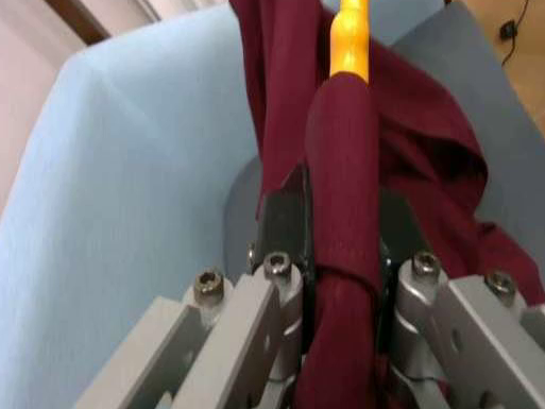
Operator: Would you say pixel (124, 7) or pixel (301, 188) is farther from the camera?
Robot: Pixel (124, 7).
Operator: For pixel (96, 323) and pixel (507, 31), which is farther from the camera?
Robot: Pixel (507, 31).
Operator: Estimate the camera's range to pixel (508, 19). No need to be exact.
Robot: 103 cm.
